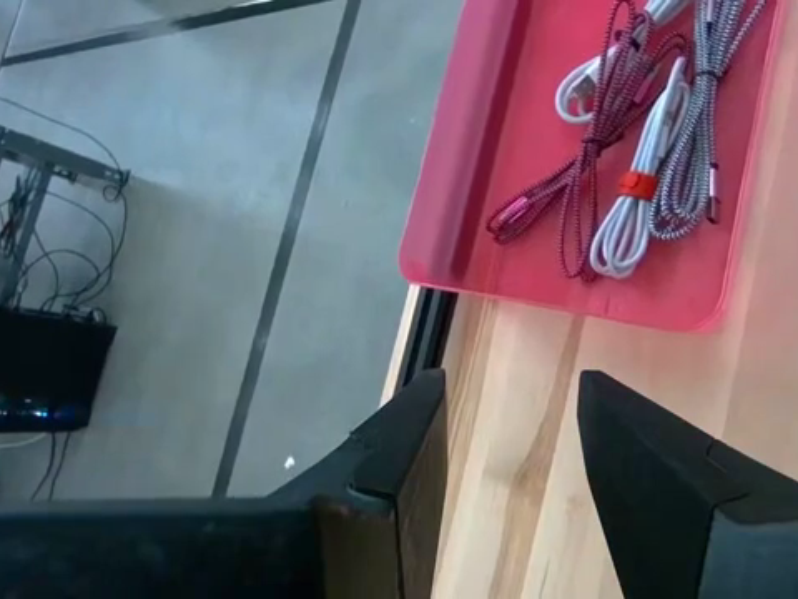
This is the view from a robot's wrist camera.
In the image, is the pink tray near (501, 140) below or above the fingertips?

above

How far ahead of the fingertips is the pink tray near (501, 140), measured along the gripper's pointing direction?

0.300 m

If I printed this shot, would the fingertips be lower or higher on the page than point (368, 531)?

higher

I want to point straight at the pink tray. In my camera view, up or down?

up

